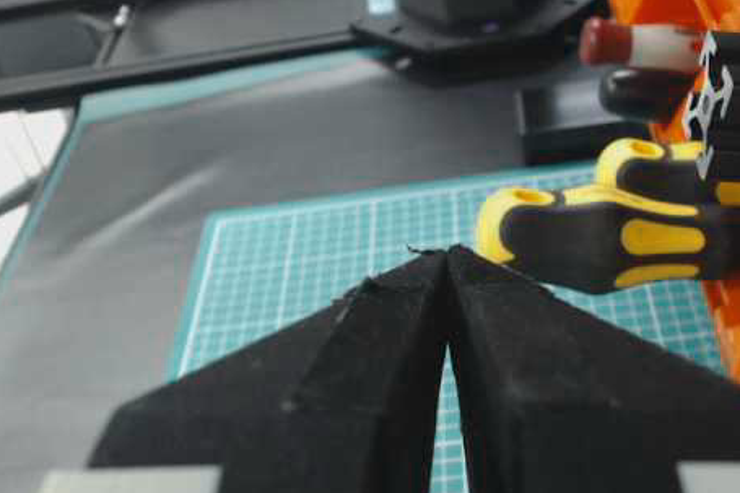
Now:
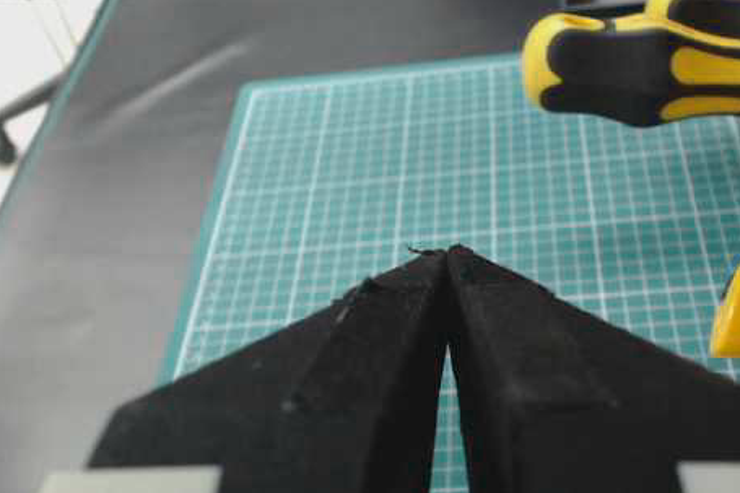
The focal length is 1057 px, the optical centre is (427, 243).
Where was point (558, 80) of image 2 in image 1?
[511, 256]
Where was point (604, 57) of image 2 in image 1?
[555, 231]
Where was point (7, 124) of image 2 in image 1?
out of view
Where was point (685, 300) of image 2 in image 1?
hidden
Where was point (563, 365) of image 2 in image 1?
on the gripper
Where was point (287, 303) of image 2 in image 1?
hidden
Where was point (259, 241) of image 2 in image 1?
hidden
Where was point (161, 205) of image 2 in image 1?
[127, 344]
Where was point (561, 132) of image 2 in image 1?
hidden
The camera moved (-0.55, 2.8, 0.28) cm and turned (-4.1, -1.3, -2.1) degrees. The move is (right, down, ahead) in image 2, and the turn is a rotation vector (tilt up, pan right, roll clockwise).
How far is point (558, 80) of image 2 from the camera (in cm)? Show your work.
In image 1: (511, 256)
Lens distortion: small
Corrected for the turn = (511, 256) rotated by (4.1, 1.3, 2.1) degrees = (536, 184)
Disparity in y = 184 - 80 = 104 px
Pixels from centre = 184 - 243 = -59 px
Depth = (focal length × move down - pixels from centre × move ahead) / disparity = (1057 × 2.8 - (-59) × 0.28) / 104 = (2959.6 - (-16.52)) / 104 = 2976.12 / 104 = 28.6 cm
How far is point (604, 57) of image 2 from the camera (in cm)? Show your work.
In image 1: (555, 231)
Lens distortion: small
Corrected for the turn = (555, 231) rotated by (4.1, 1.3, 2.1) degrees = (582, 160)
Disparity in y = 160 - 57 = 103 px
Pixels from centre = 160 - 243 = -83 px
Depth = (focal length × move down - pixels from centre × move ahead) / disparity = (1057 × 2.8 - (-83) × 0.28) / 103 = (2959.6 - (-23.24)) / 103 = 2982.84 / 103 = 29.0 cm
